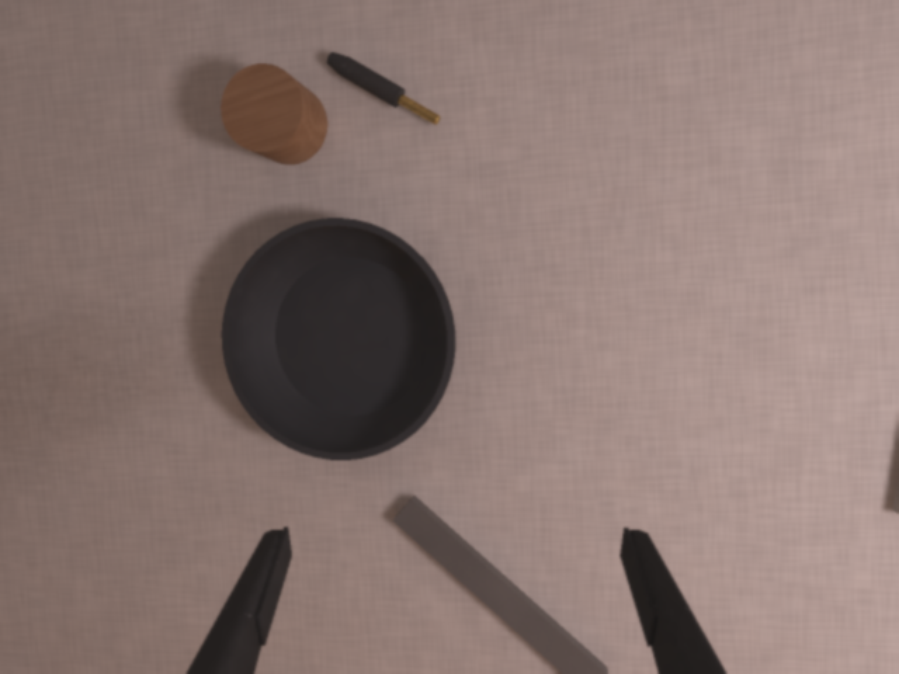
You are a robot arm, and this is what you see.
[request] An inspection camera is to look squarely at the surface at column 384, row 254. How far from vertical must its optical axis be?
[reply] 49 degrees
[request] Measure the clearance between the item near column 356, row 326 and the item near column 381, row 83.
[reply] 4.7 centimeters
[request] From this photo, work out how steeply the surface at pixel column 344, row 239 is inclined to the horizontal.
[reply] 55 degrees
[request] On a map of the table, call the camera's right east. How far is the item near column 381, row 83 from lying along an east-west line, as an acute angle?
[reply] 31 degrees
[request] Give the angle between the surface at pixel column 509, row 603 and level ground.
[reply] 0 degrees
